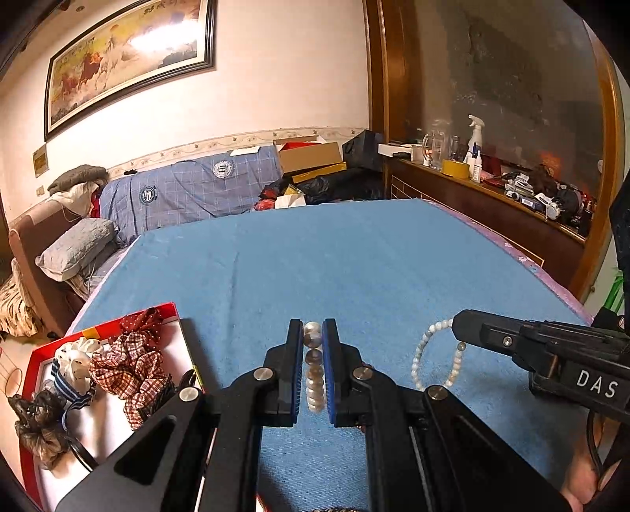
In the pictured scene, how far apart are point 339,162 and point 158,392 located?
1345mm

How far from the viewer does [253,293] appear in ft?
1.097

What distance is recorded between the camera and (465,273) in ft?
1.164

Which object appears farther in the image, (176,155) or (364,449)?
(176,155)

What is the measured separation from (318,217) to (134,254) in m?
0.450

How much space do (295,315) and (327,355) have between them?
0.209m

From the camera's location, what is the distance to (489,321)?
0.103 meters

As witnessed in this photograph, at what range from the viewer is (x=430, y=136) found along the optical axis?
2.594 ft

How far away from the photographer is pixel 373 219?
558 millimetres

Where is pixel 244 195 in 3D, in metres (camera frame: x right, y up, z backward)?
(-0.444, 0.436, -1.469)

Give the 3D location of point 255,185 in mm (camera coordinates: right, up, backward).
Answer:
(-372, 503, -1473)

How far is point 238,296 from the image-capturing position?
32.8 cm

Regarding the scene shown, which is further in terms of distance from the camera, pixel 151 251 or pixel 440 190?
pixel 440 190

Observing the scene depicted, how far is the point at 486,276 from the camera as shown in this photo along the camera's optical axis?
1.126ft

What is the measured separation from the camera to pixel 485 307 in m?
0.283

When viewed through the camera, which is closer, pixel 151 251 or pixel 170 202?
pixel 151 251

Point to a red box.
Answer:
(39, 351)

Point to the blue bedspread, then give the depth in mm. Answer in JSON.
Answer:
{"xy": [354, 256], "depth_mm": 412}

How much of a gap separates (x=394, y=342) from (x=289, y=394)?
20.8cm
